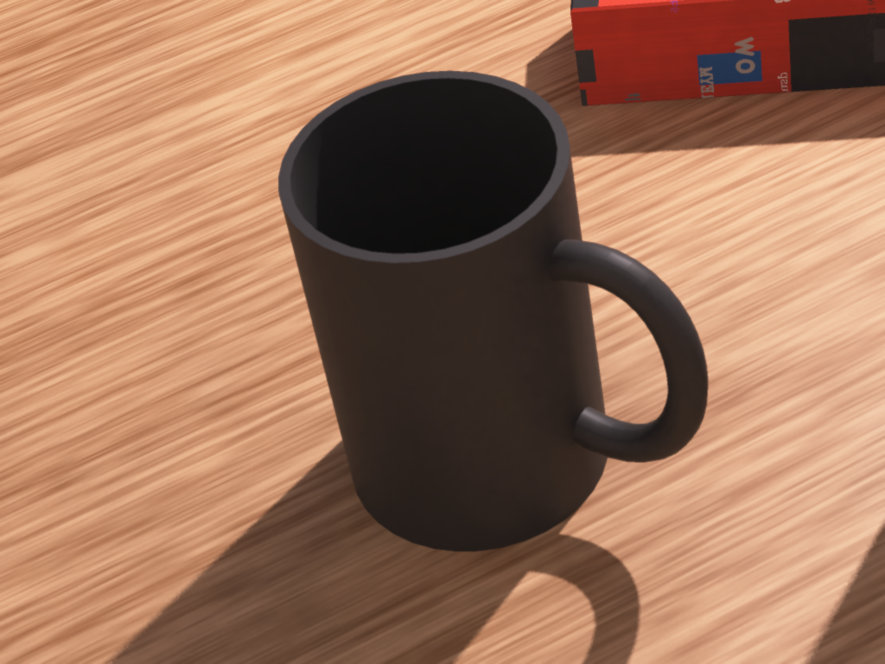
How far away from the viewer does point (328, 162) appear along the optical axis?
0.548 metres

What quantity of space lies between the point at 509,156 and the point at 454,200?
25 mm

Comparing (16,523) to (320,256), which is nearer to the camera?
(320,256)

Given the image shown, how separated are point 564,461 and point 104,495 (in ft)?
0.435

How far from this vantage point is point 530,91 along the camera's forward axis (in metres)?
0.537

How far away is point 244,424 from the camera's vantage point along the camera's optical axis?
61.5 centimetres

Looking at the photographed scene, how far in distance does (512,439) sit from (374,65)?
0.220 m

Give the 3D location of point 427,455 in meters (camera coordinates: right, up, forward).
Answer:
(-0.004, -0.031, 0.545)

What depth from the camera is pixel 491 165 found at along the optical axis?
56.2 cm

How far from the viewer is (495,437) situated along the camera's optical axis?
0.541 meters

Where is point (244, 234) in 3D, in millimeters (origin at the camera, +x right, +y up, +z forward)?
(-61, 30, 674)

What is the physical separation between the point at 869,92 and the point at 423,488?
21.8 centimetres

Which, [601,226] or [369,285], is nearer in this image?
[369,285]

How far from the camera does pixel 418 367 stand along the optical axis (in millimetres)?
523

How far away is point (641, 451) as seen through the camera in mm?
547

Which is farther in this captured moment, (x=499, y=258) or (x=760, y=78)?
(x=760, y=78)

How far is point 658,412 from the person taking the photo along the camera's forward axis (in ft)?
1.952
